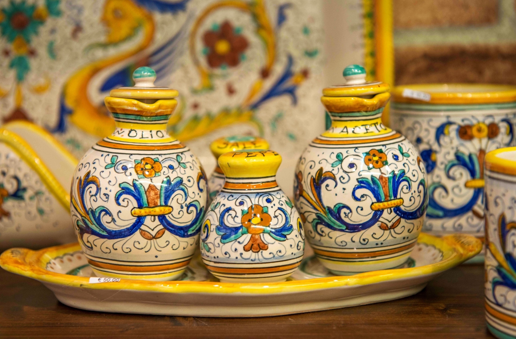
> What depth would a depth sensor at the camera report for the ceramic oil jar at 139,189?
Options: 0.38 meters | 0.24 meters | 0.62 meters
0.62 meters
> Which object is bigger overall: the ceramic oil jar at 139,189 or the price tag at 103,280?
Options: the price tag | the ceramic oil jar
the ceramic oil jar
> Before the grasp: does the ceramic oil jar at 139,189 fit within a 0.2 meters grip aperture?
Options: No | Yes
Yes
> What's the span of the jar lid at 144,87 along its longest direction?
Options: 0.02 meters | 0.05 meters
0.05 meters
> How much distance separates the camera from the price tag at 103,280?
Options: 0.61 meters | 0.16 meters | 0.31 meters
0.61 meters
